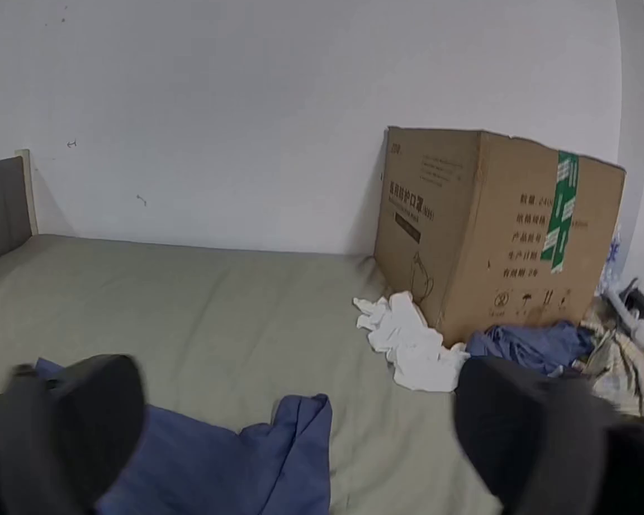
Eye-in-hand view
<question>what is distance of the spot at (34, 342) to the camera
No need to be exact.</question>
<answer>I'd say 501 mm.</answer>
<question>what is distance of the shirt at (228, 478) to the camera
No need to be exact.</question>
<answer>I'd say 363 mm.</answer>
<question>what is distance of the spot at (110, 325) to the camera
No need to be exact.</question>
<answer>I'd say 631 mm.</answer>
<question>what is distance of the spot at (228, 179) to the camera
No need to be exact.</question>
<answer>I'd say 1101 mm.</answer>
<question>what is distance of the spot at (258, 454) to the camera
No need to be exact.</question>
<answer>I'd say 398 mm.</answer>
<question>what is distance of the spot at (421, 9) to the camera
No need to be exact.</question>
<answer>I'd say 914 mm.</answer>
